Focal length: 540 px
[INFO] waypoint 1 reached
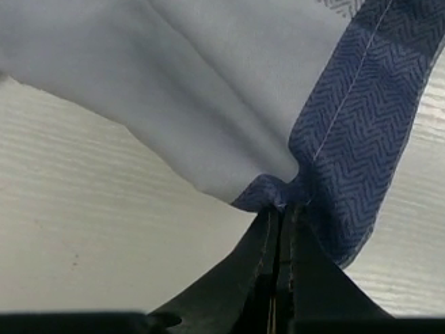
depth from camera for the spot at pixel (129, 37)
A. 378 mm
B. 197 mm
B
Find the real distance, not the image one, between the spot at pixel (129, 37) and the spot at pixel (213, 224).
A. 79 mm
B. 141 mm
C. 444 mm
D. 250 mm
A
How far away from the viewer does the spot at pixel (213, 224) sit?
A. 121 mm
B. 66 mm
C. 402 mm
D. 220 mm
D
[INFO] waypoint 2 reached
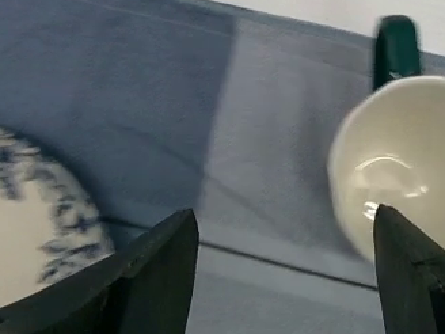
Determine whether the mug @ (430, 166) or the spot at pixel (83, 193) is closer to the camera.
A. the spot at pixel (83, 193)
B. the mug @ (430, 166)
B
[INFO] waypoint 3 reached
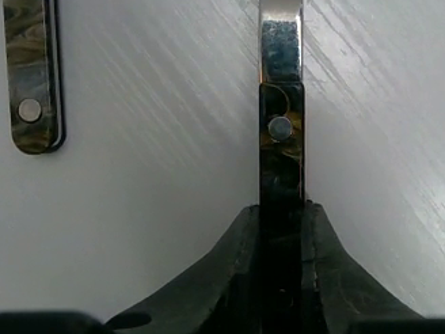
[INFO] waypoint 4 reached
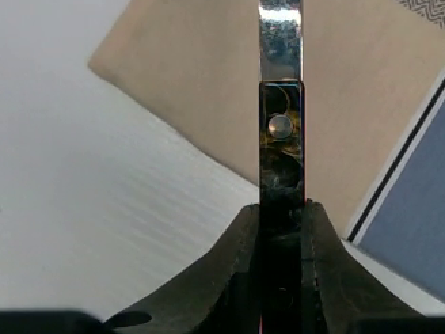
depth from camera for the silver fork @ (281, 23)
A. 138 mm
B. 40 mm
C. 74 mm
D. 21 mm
A
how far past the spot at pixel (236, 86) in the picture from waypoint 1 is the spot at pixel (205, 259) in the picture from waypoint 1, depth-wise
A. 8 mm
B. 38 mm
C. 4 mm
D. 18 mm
B
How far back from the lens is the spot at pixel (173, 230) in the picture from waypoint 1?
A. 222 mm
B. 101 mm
A
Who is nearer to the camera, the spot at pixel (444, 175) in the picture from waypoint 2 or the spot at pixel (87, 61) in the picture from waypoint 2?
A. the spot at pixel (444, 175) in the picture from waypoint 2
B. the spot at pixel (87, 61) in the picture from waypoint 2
A
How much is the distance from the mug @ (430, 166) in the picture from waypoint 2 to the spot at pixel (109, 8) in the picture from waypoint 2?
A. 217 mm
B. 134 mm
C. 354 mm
A
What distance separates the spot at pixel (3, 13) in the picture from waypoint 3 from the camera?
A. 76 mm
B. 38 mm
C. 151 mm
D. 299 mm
C
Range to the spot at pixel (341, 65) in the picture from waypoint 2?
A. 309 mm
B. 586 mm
A
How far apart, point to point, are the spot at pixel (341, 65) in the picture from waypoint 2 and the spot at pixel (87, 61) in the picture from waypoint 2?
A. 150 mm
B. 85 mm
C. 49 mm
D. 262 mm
A
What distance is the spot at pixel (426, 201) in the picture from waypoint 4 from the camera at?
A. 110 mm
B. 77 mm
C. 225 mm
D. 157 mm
C
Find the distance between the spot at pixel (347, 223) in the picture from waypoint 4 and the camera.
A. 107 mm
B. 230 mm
B
